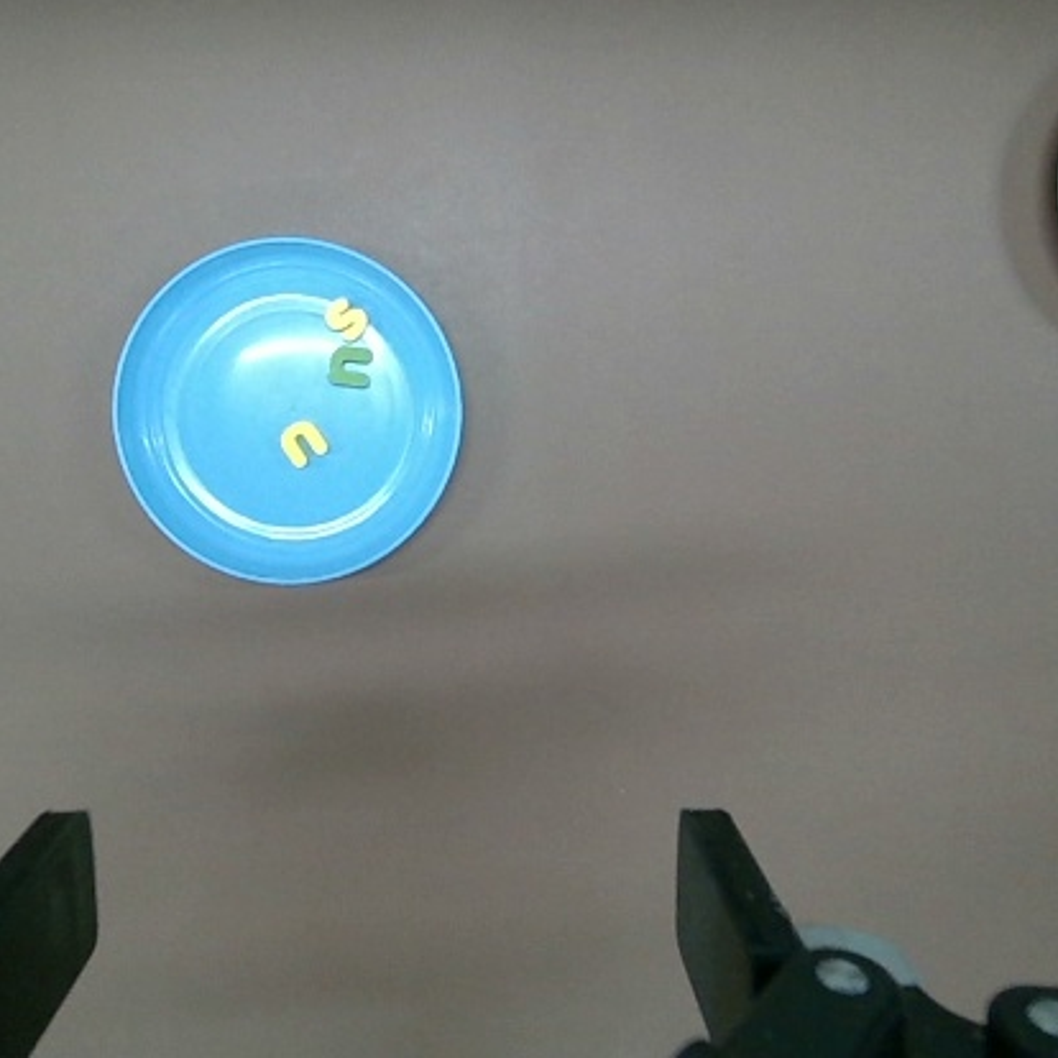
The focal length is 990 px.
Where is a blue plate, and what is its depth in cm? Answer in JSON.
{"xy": [287, 387], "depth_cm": 58.0}
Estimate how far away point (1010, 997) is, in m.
0.100
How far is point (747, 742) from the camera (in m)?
0.611
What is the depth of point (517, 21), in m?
0.578
